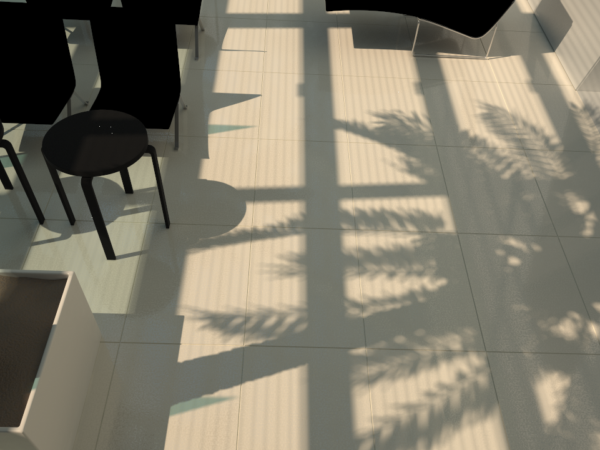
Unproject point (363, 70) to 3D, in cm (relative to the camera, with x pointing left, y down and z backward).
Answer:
(-67, -160, -614)

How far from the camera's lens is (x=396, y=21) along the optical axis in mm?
6960

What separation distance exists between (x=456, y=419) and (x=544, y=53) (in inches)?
192

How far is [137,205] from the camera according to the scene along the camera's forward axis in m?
4.49

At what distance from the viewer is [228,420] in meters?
3.16

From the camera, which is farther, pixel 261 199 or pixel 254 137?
pixel 254 137

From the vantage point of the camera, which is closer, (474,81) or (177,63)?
(177,63)

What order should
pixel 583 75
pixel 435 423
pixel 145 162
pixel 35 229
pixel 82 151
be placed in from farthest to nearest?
pixel 583 75 → pixel 145 162 → pixel 35 229 → pixel 82 151 → pixel 435 423

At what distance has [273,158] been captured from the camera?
5.00m

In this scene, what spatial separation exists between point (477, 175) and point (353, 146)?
1.14 metres

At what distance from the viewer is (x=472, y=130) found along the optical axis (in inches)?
215

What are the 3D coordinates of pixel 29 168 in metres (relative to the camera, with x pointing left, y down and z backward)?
(2.29, -0.46, -4.74)

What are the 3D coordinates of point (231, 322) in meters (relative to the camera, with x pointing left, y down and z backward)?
(0.47, 0.67, -3.69)

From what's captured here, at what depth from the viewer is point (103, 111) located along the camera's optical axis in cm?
402

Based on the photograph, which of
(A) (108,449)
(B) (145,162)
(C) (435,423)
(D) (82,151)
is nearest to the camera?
(A) (108,449)

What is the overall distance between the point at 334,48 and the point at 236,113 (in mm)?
1624

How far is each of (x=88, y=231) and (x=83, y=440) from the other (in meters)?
1.75

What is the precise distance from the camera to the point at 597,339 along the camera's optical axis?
374cm

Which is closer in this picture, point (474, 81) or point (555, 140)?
point (555, 140)

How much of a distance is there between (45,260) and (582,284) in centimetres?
401

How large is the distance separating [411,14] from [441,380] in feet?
13.5

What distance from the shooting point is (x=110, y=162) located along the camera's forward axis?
363 cm

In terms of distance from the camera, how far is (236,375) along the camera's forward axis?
339 cm
